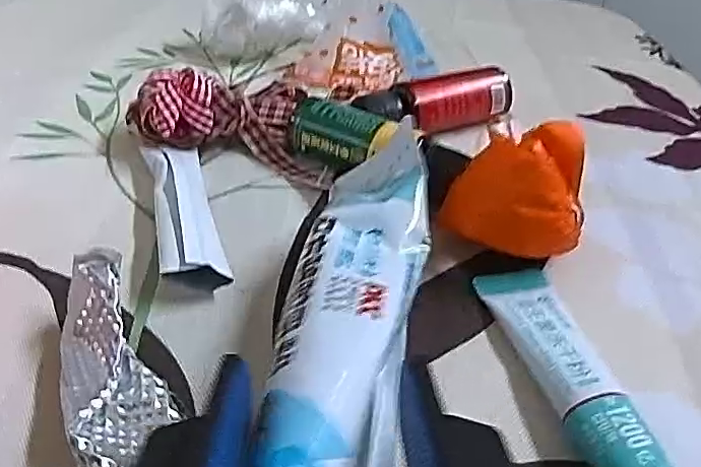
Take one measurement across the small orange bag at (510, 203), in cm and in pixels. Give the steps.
Physical size ≈ 3.6 cm
Edges: (508, 256), (513, 133)
Size in the image = √((513 - 508)² + (256 - 133)²) = 123 px
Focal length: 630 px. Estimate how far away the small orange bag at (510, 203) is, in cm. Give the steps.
Distance = focal length × physical size / size in the image = 630 × 3.6 / 123 = 18.4 cm
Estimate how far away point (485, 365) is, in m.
0.158
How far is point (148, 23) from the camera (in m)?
0.384
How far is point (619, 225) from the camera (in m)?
0.210
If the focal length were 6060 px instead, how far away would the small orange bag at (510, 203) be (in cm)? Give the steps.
Distance = focal length × physical size / size in the image = 6060 × 3.6 / 123 = 177.4 cm
